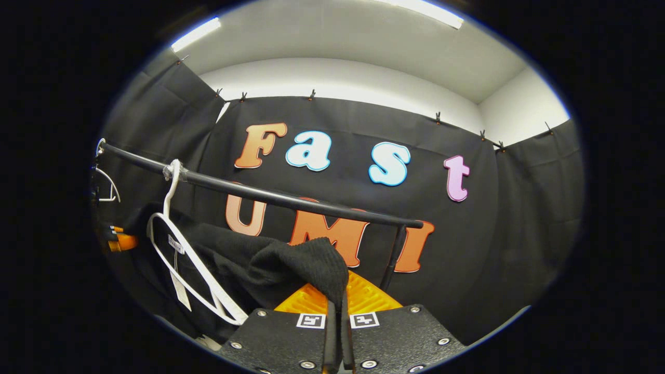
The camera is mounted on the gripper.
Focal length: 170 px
Tell me which of the black rail at column 291, row 201 and the surface at column 257, row 216 is more distant from the lens. Answer: the surface at column 257, row 216
Tell me which of the surface at column 360, row 291 and the surface at column 387, row 212 is more distant from the lens. Answer: the surface at column 387, row 212
Tell me which of the surface at column 324, row 277 and the surface at column 416, row 97 is more distant from the lens. Answer: the surface at column 416, row 97
I'm checking: the surface at column 390, row 88 further than 91 in from the camera? Answer: nope
What's the as-the-crow-flies distance from the surface at column 257, row 216 to the black rail at column 291, row 201 in inches? Answer: ~25 in
Estimate the distance between the camera and the surface at column 335, row 115. Give it in inches. Answer: ~34 in
Please give distance of the surface at column 416, row 97 from the surface at column 335, row 115. Give it in inches. Answer: ~25 in
